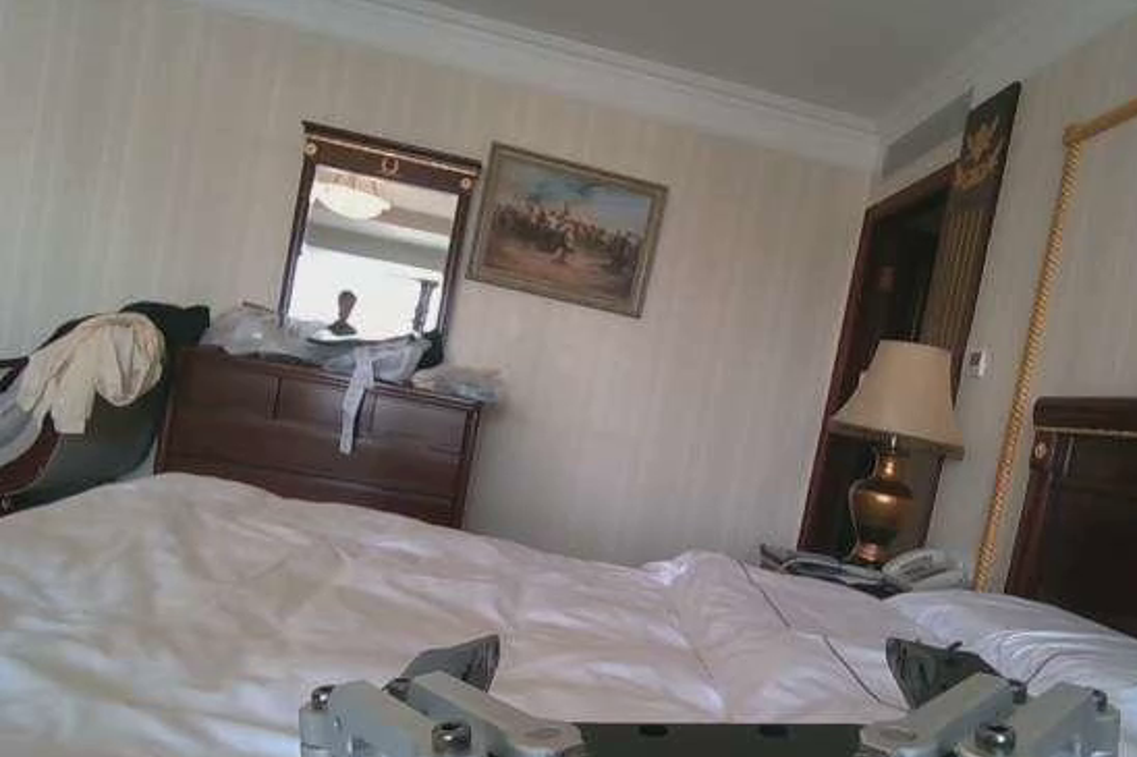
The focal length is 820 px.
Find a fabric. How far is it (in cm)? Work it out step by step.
Pixel: (108, 357)
Endpoints: (68, 333), (112, 404)
Size in the image = sqrt((112 - 68)**2 + (404 - 333)**2) = 84 px
Real size ~ 28.9 cm
Distance from the camera = focal length * real size / size in the image = 820 * 28.9 / 84 = 282.1 cm
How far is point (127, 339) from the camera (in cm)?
280.2
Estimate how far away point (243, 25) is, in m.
3.447
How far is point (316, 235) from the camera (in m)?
3.506
